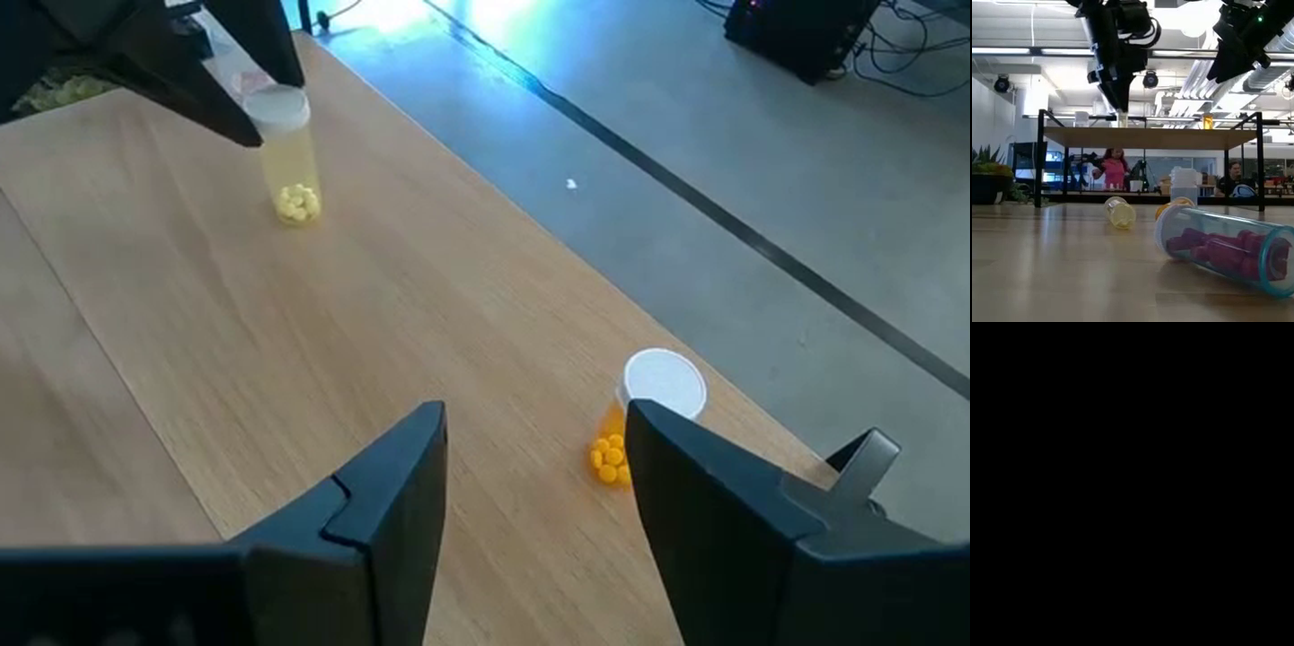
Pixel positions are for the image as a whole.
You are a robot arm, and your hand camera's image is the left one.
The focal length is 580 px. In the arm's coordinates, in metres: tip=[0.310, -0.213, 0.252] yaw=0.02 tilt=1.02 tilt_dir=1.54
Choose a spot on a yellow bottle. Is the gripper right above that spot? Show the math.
Yellow bottle: at (286, 151)
Spot straight below the gripper: (494, 583)
Gap right in the picture ≈ -0.097 m
Gap up in the picture ≈ 0.166 m
Picture right, in the arm's axes = (cos(yaw), sin(yaw)) = (cos(0.02), sin(0.02)) = (1.000, 0.020)
Picture up, in the arm's axes = (-sin(yaw), cos(yaw)) = (-0.020, 1.000)
Move = gap right * picture right + gap up * picture up = -0.097 * (1.000, 0.020) + 0.166 * (-0.020, 1.000) = (-0.100, 0.164) m
New position = tip + move = (0.310, -0.213) + (-0.100, 0.164) = (0.210, -0.049) m
Distance to move = sqrt((-0.100)^2 + 0.164^2) = 0.192 m
Lined up (within 0.02 m)? 0.192 >= 0.02, so no
